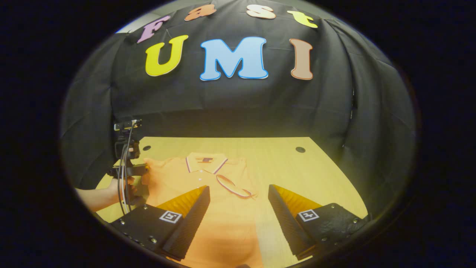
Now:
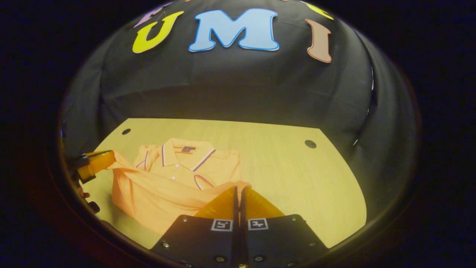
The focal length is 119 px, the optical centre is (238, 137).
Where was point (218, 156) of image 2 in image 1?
[231, 162]
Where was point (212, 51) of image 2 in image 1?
[219, 80]
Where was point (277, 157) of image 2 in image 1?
[274, 161]
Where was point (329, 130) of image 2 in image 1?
[317, 137]
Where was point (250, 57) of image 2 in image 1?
[248, 85]
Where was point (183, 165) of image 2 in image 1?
[206, 170]
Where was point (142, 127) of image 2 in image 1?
[161, 144]
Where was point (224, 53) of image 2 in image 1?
[227, 82]
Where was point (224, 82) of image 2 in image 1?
[229, 107]
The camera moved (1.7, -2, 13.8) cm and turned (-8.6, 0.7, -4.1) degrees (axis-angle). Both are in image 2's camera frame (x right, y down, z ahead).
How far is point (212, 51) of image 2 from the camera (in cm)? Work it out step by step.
Match in image 1: (219, 80)
Lens distortion: too large to triangulate
Estimated depth ≈ 33.0 cm
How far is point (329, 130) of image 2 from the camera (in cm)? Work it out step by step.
Match in image 1: (317, 137)
Lens distortion: too large to triangulate
Estimated depth ≈ 49.8 cm
